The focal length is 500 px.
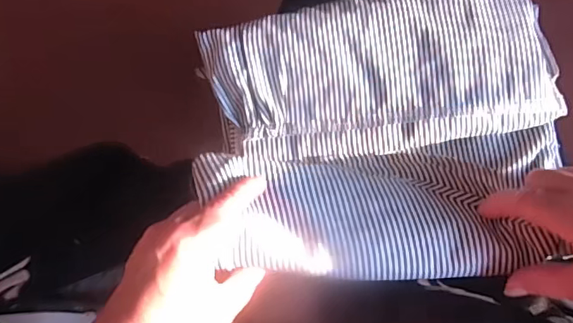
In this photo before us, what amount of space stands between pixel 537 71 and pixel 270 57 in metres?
0.202

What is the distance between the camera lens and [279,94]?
390 millimetres

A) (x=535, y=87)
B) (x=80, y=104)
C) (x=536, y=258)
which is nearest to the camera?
(x=536, y=258)

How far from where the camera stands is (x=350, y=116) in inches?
15.11

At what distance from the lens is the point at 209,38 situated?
1.350 feet

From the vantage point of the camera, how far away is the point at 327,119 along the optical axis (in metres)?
0.386

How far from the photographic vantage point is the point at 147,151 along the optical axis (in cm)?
182.2

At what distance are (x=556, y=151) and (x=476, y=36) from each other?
0.365 ft

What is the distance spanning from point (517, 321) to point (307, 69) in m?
0.237

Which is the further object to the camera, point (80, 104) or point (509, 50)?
point (80, 104)

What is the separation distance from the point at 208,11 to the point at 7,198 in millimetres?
1547

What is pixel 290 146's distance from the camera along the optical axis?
390 mm

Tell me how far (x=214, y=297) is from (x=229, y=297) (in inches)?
0.50

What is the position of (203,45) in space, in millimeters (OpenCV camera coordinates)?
(-67, -95, 413)

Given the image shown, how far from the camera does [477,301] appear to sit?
344 millimetres

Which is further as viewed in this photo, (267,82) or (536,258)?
(267,82)

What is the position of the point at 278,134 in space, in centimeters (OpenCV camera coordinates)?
(-0.6, -2.1, 39.0)

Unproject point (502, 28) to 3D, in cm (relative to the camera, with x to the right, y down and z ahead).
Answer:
(16.2, -10.0, 36.4)

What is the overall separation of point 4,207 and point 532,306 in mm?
459

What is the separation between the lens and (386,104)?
1.257ft

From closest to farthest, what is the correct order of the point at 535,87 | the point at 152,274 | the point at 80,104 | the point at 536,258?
the point at 152,274 → the point at 536,258 → the point at 535,87 → the point at 80,104

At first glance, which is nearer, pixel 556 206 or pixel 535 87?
pixel 556 206

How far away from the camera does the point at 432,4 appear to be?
377 millimetres
